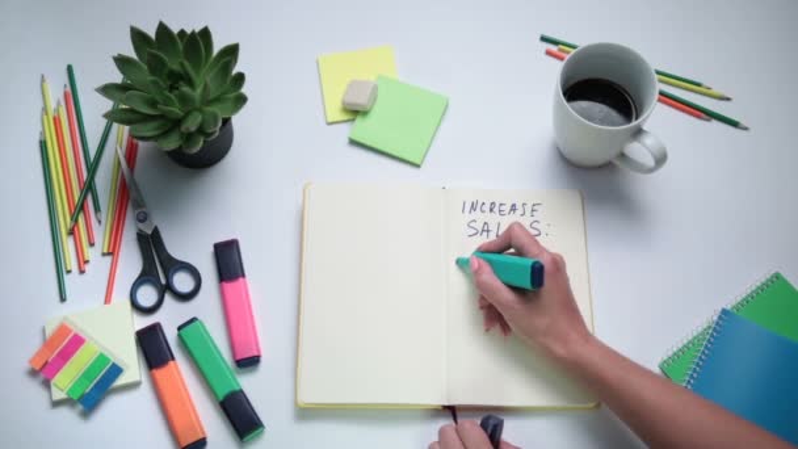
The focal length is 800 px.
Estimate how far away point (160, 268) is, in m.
0.788
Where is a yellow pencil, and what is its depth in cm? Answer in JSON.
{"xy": [671, 80], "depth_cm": 86.3}
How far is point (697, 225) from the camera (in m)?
0.823
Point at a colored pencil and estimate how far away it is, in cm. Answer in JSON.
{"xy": [53, 222], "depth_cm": 79.8}
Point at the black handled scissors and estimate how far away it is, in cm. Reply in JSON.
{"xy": [151, 255], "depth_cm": 78.3}
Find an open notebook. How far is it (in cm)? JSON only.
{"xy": [423, 297], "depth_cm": 77.5}
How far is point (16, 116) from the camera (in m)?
0.831
